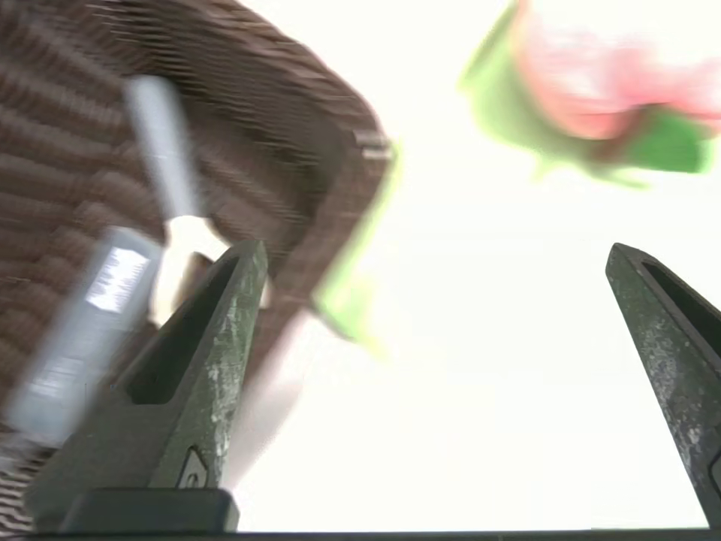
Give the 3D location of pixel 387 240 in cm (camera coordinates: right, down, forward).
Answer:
(1.7, -1.7, 28.5)

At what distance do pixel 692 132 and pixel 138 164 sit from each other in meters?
0.301

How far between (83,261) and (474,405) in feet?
0.818

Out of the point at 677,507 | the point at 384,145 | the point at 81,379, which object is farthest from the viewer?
the point at 81,379

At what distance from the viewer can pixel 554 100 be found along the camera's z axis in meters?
0.234

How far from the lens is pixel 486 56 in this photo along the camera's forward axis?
0.921 ft

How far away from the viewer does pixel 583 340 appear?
0.856 feet

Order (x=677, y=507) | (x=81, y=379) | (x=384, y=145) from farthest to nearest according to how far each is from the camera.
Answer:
(x=81, y=379) > (x=677, y=507) > (x=384, y=145)

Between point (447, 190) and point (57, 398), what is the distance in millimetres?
250

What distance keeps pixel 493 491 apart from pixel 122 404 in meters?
0.246

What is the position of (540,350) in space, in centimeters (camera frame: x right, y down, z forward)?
(10.2, 4.5, 26.5)

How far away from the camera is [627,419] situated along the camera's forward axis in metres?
0.254

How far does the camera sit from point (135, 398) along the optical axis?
0.253 ft

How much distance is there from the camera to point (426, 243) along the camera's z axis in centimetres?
28.1

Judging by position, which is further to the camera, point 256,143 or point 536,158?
point 256,143

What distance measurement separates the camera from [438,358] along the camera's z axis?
0.905 feet

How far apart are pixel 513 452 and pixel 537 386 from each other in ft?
0.130

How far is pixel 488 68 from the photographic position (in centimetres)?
28.0

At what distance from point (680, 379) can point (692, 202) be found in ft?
0.712

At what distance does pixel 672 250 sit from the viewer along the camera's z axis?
0.836 feet

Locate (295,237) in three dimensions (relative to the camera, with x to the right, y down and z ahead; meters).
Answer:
(-0.037, -0.019, 0.286)

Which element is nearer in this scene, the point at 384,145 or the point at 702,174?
the point at 384,145
